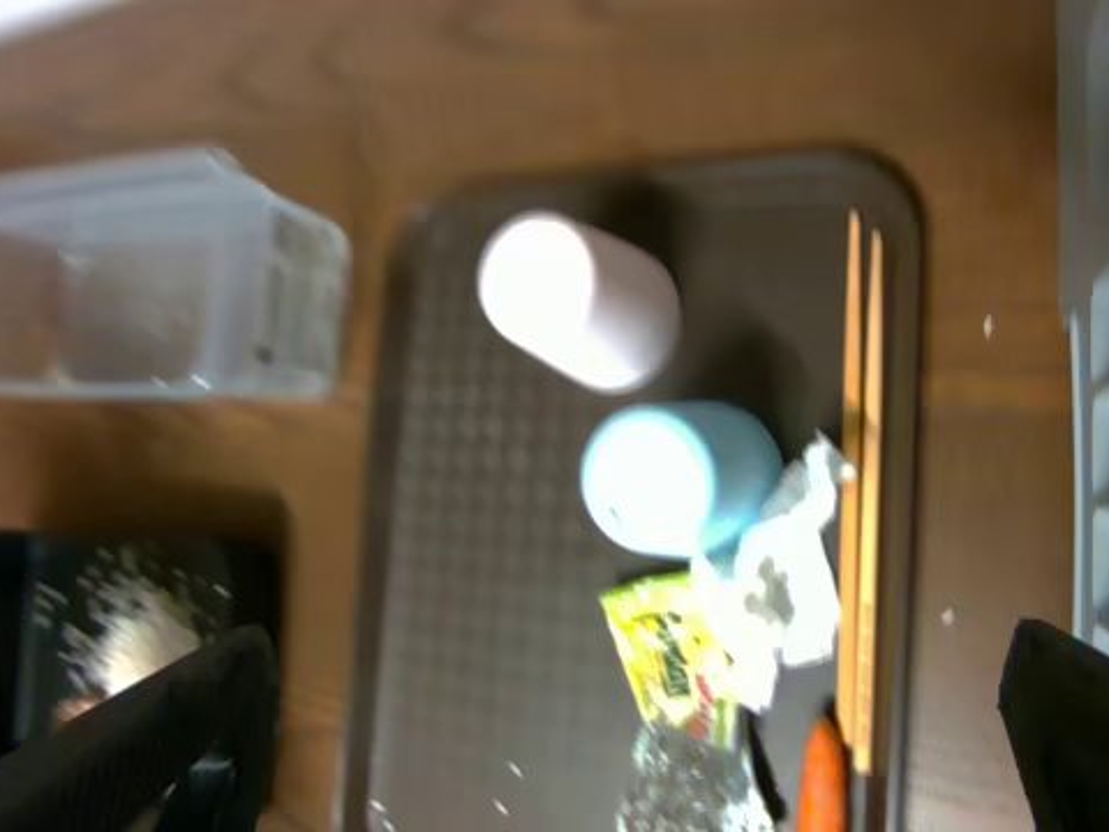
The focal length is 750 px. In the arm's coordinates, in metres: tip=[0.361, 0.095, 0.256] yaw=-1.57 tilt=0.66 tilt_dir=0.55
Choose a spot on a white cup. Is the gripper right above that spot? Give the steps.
White cup: at (581, 301)
Spot straight below the gripper: (863, 557)
Offset right in the image ≈ -0.102 m
Offset up in the image ≈ 0.106 m
Image right, in the arm's axes = (cos(yaw), sin(yaw)) = (cos(-1.57), sin(-1.57)) = (0.001, -1.000)
Image up, in the arm's axes = (-sin(yaw), cos(yaw)) = (1.000, 0.001)
Move = offset right · image right + offset up · image up = -0.102 · (0.001, -1.000) + 0.106 · (1.000, 0.001) = (0.106, 0.102) m
Target = tip + move = (0.361, 0.095) + (0.106, 0.102) = (0.467, 0.197) m
Distance to move = √(0.106² + 0.102²) = 0.147 m
Lined up (within 0.02 m)? 0.147 ≥ 0.02, so no
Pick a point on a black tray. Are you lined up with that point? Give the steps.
Black tray: at (493, 726)
Spot straight below the gripper: (863, 557)
Offset right in the image ≈ -0.194 m
Offset up in the image ≈ -0.097 m
Image right, in the arm's axes = (cos(yaw), sin(yaw)) = (cos(-1.57), sin(-1.57)) = (0.001, -1.000)
Image up, in the arm's axes = (-sin(yaw), cos(yaw)) = (1.000, 0.001)
Move = offset right · image right + offset up · image up = -0.194 · (0.001, -1.000) + (-0.097) · (1.000, 0.001) = (-0.097, 0.194) m
Target = tip + move = (0.361, 0.095) + (-0.097, 0.194) = (0.264, 0.289) m
Distance to move = √((-0.097)² + 0.194²) = 0.217 m
Lined up (within 0.02 m)? 0.217 ≥ 0.02, so no
